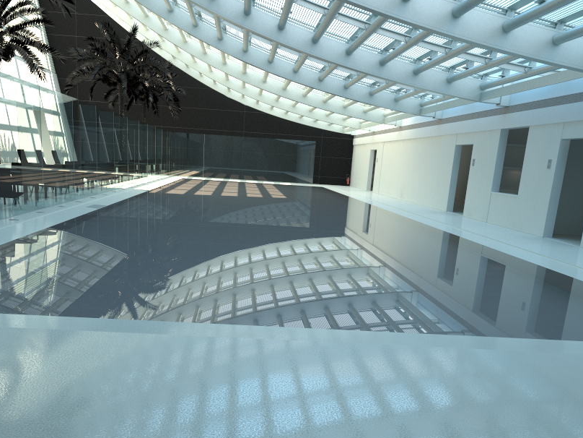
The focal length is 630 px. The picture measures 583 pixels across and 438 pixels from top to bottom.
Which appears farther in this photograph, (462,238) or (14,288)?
(462,238)

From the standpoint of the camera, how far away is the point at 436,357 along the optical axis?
4.88 m

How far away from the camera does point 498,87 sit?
18626 millimetres

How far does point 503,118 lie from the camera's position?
18.9 meters

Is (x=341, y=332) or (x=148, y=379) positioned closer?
(x=148, y=379)

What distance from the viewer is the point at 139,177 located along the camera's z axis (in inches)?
1146

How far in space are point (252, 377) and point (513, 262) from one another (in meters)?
8.11

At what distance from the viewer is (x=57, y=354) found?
4298mm

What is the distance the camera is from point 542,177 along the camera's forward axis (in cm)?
1610

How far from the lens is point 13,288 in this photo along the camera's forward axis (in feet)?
21.3

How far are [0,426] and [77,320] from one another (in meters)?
2.33

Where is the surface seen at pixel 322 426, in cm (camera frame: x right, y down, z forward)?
(18, 114, 337)

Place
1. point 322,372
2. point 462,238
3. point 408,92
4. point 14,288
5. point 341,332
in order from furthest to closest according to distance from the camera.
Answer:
point 408,92 > point 462,238 > point 14,288 > point 341,332 > point 322,372

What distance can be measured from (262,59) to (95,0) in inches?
838

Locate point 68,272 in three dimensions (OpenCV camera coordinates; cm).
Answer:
(-271, 63, 757)

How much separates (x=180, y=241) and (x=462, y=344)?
653cm

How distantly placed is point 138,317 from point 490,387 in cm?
312

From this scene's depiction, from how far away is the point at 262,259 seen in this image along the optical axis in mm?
9619

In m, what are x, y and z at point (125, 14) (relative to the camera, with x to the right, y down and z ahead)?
(-8.63, -10.35, 35.23)

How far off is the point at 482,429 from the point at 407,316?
2932 millimetres

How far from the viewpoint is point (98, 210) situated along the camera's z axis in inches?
613

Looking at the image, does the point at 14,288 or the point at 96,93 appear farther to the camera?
the point at 96,93

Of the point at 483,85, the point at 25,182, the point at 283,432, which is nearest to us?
the point at 283,432
